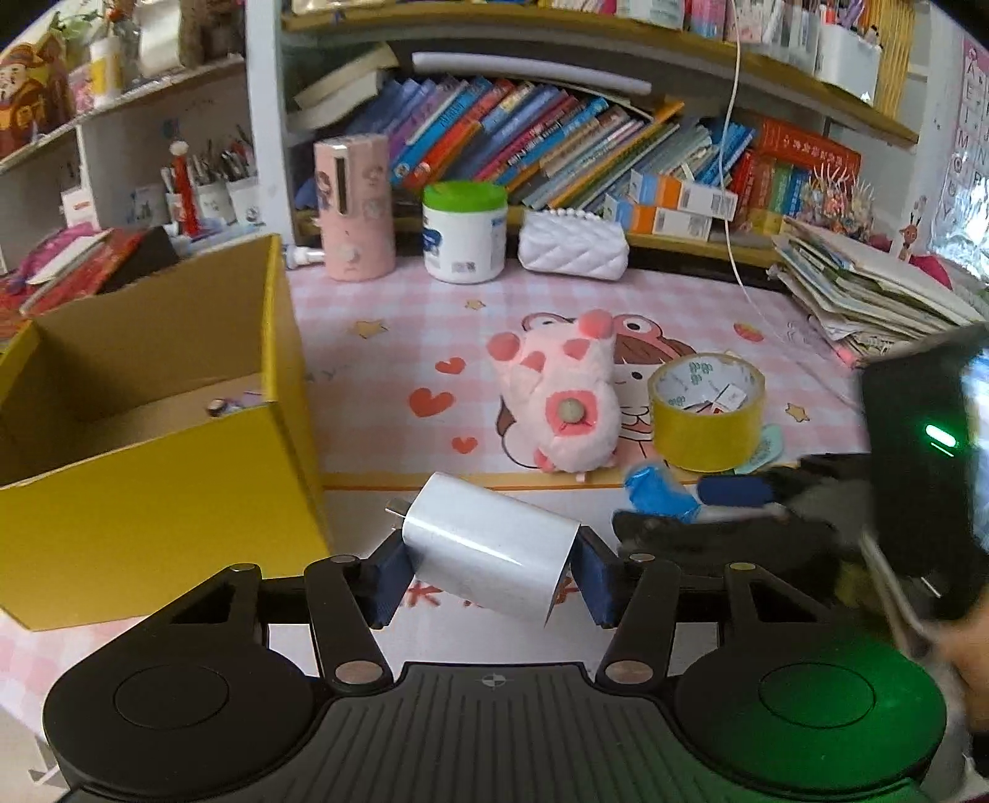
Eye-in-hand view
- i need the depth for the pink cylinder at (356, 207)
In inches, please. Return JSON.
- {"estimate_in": 17.4}
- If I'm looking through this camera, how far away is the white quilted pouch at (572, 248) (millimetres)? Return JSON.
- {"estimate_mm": 491}
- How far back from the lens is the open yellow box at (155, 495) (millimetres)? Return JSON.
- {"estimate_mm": 152}
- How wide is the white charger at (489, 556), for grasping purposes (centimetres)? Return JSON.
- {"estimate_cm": 4.9}
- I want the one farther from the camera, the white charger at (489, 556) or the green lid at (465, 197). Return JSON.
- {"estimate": "green lid"}
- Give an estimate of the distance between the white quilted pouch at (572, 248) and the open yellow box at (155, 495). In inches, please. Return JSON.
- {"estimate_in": 18.5}
